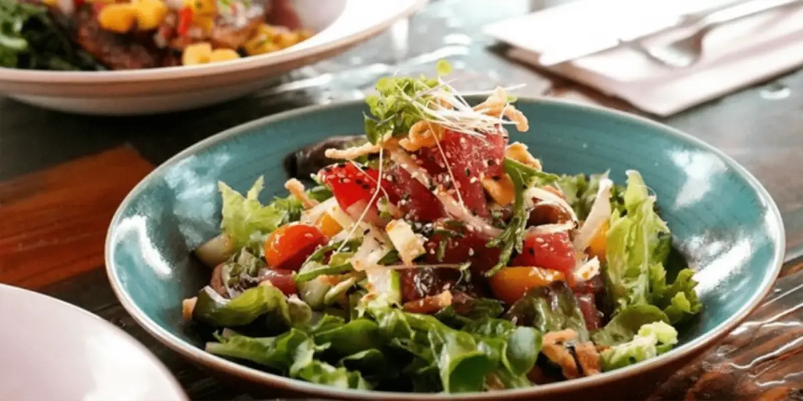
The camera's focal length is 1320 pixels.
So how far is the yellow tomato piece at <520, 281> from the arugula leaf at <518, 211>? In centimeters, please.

3

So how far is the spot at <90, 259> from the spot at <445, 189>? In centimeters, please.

16

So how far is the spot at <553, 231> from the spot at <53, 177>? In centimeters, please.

26

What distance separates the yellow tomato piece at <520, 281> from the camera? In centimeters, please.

47

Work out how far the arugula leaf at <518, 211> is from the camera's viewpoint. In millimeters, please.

490

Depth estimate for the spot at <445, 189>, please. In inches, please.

19

